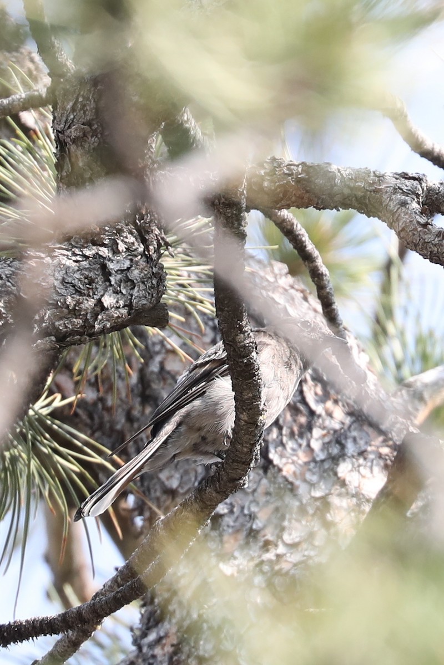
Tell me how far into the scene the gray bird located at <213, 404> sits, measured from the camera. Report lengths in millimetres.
510
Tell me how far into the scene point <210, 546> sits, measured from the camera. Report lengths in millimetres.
579
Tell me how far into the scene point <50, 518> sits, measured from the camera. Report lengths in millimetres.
622
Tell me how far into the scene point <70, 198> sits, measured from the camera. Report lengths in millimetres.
405
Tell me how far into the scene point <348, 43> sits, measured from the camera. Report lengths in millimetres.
290
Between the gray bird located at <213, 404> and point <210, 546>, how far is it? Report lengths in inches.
4.7
